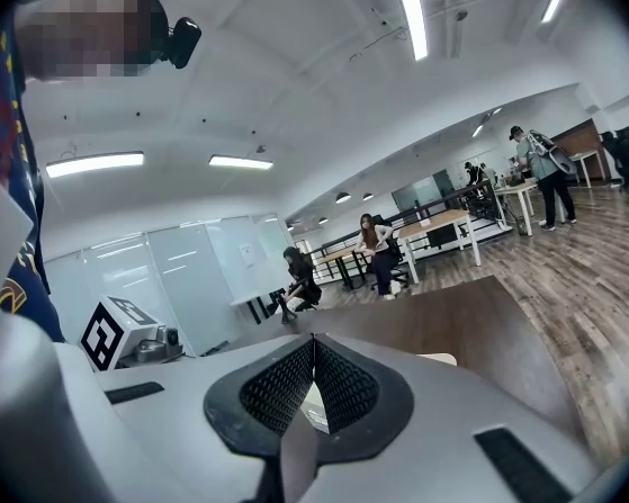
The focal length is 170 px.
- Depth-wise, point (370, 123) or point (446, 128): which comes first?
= point (446, 128)
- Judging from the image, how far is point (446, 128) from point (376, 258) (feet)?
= 8.5
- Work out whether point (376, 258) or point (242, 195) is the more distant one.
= point (242, 195)
